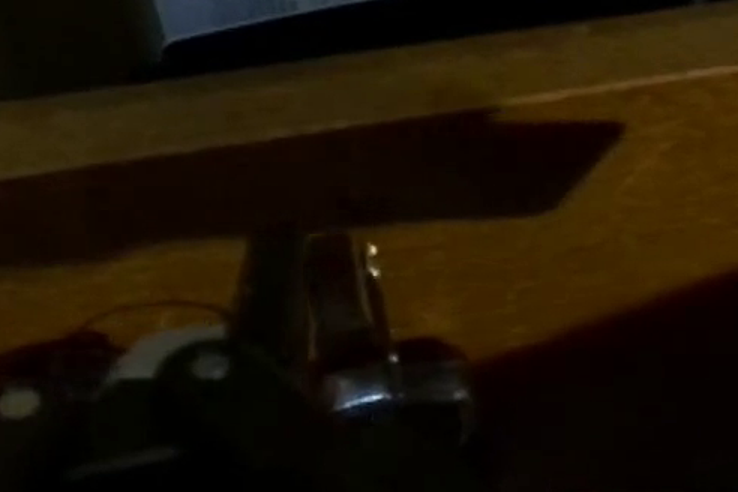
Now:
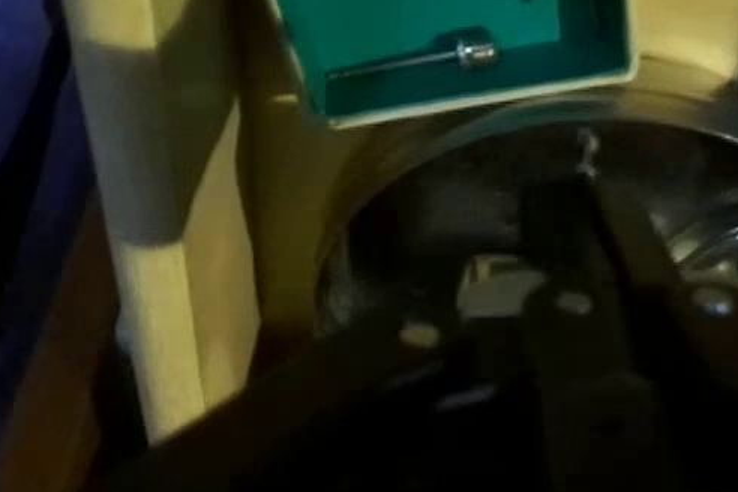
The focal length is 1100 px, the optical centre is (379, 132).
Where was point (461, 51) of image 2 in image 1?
out of view
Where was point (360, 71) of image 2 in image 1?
out of view
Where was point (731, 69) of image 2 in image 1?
out of view
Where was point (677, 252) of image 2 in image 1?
out of view
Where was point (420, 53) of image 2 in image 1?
out of view
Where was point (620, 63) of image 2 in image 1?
out of view
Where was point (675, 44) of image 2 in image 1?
out of view
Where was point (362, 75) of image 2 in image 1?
out of view
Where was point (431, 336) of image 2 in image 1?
on the gripper
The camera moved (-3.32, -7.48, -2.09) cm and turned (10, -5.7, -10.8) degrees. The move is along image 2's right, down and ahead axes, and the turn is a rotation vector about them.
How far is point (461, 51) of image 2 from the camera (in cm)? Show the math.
Same point in image 1: out of view, so can't triangulate
Depth ~ 23.4 cm
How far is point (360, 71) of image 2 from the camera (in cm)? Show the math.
Same point in image 1: out of view, so can't triangulate
Depth ~ 23.9 cm
